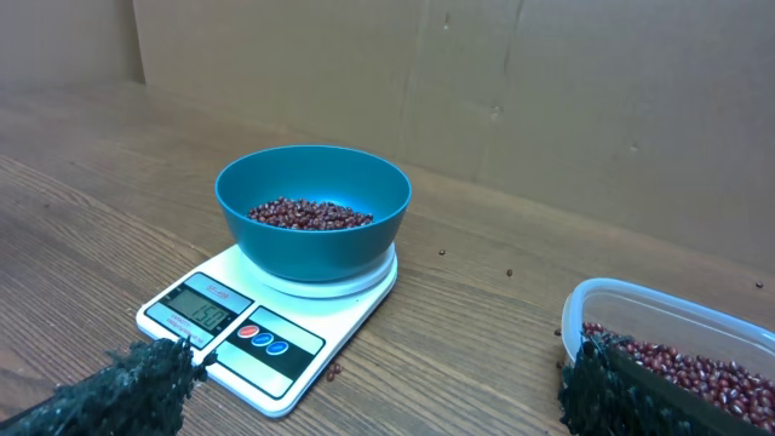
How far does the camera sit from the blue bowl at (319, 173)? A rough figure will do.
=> approximately 17 inches
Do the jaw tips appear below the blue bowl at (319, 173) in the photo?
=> yes
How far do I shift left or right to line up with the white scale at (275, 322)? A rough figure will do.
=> 3 inches to the left
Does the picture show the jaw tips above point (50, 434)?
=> yes
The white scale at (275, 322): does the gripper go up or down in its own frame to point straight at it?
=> down
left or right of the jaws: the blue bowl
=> left
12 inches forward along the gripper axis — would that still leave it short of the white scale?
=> no
